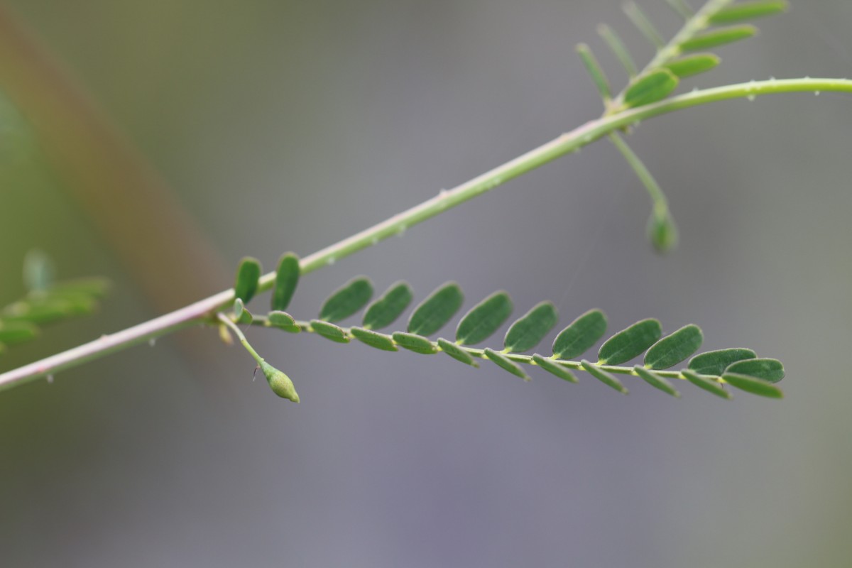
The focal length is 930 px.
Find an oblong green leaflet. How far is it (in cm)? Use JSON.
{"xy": [718, 37], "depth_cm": 12.2}
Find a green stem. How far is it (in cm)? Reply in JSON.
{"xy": [239, 336], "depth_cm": 10.1}
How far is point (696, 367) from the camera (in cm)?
10.5
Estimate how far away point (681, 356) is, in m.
0.10
